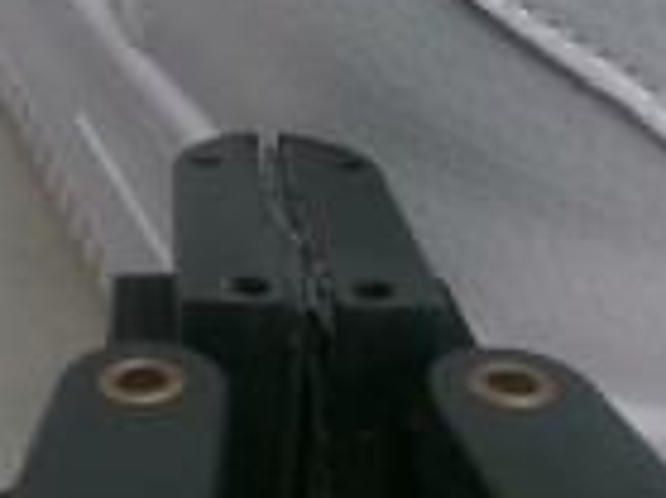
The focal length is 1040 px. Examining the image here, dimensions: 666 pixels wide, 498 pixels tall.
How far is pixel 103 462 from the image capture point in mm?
66

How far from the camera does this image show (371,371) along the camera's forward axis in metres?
0.084

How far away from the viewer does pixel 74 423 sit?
0.226 feet

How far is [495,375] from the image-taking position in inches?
3.15

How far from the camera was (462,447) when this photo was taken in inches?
2.83

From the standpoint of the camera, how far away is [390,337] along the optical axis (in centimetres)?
8.4

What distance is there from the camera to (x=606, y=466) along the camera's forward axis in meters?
0.070

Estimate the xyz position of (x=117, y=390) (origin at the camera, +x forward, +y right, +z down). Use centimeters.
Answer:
(7.3, -1.5, 1.0)

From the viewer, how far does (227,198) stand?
0.099 m

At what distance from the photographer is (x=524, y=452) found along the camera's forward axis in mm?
71
